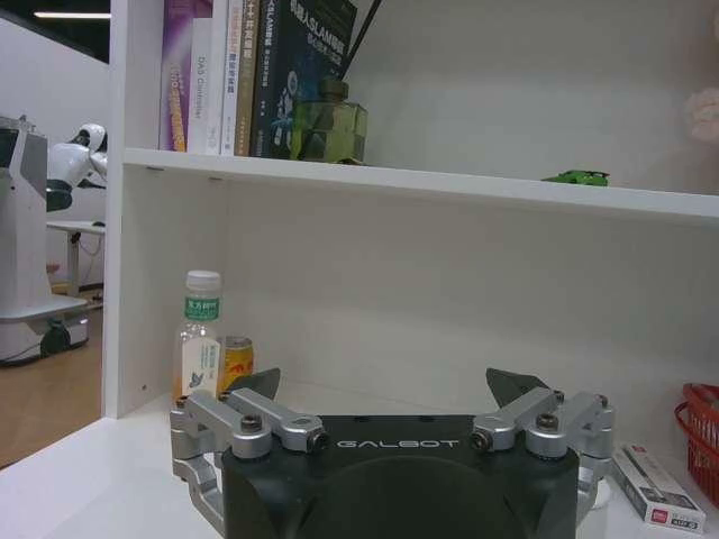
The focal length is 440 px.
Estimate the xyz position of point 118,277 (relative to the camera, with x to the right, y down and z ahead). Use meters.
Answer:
(-0.298, 0.004, 0.541)

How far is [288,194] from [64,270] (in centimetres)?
384.6

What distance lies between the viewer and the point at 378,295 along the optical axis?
27.91 inches

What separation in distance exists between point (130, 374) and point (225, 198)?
31.5 centimetres

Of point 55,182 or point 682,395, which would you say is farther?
point 55,182

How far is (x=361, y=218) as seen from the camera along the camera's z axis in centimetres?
70.2

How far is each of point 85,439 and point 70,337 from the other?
8.607 ft

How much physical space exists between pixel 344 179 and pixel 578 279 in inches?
15.31

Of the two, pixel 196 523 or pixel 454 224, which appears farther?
pixel 454 224

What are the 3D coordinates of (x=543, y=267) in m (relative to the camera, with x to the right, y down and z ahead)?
(0.267, -0.010, 0.644)

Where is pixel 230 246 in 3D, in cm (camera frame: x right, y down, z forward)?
(-22.4, -4.8, 76.3)

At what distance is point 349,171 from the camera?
454mm

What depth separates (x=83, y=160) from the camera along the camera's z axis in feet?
8.879

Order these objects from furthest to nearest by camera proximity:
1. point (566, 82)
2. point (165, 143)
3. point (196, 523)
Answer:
point (566, 82)
point (165, 143)
point (196, 523)

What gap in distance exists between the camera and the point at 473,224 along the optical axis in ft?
2.171

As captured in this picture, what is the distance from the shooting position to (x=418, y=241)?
68.4 centimetres

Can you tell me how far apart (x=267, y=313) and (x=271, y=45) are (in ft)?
1.376

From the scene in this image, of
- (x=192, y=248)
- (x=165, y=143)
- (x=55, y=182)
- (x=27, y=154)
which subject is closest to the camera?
(x=165, y=143)

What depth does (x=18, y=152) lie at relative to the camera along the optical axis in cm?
227.4

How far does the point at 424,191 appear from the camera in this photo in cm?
47.2

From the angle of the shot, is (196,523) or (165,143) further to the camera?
(165,143)

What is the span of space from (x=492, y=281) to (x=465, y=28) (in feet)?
1.209

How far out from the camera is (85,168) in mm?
2741
